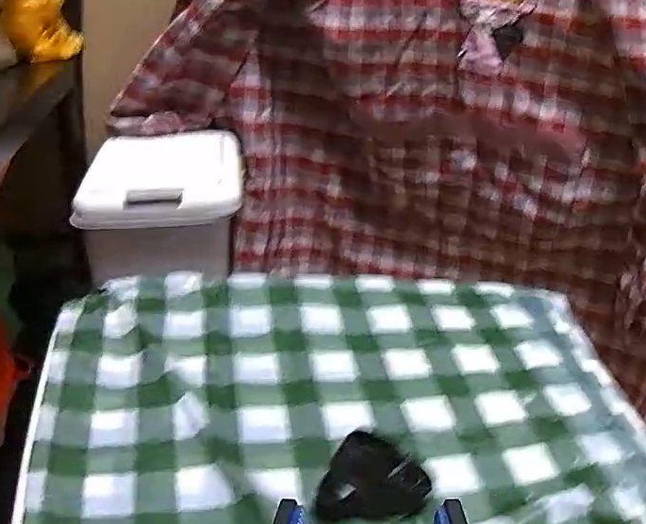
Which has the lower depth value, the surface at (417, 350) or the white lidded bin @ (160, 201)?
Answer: the surface at (417, 350)
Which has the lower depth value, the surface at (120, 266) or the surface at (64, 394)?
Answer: the surface at (64, 394)
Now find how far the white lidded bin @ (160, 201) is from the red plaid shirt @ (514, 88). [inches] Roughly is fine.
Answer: 18 inches
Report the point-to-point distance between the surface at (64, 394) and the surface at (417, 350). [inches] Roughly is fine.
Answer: 11 inches
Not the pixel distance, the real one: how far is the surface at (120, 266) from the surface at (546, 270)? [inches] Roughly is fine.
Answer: 23 inches
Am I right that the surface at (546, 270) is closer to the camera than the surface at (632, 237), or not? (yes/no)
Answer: no
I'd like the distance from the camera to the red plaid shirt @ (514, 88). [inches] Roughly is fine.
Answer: 28 inches
